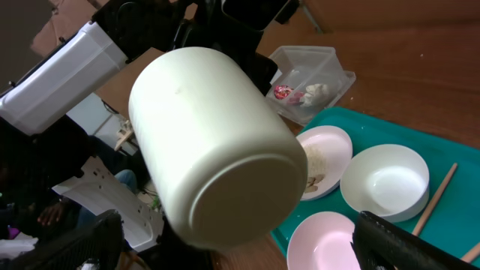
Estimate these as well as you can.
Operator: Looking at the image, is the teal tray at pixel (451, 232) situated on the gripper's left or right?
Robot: From what I can see, right.
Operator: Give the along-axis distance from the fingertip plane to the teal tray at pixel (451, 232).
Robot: 0.149 m.
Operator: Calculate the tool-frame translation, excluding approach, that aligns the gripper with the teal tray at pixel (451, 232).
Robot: The gripper should go 0.260 m to the right and 0.161 m down.
